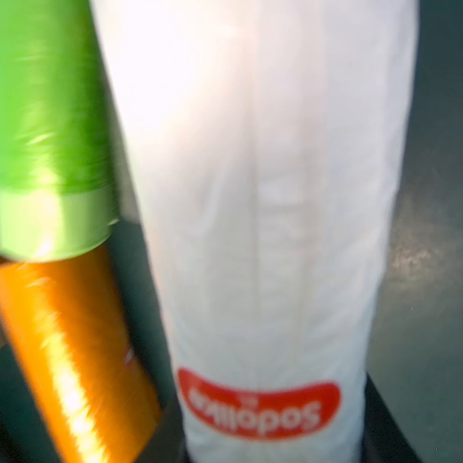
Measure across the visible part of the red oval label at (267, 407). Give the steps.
Physical size ≈ 2.8 cm
Edge pixels: (184, 400), (334, 414)
Size in the image = √((334 − 184)² + (414 − 400)²) = 151 px
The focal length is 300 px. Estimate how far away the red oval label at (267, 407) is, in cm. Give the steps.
Depth = focal length × physical size ÷ size in the image = 300 × 2.8 ÷ 151 = 5.6 cm
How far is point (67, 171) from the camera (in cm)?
12.3
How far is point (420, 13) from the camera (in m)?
0.118
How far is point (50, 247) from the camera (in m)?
0.126
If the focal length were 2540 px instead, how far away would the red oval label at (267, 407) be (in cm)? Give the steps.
Depth = focal length × physical size ÷ size in the image = 2540 × 2.8 ÷ 151 = 47.1 cm
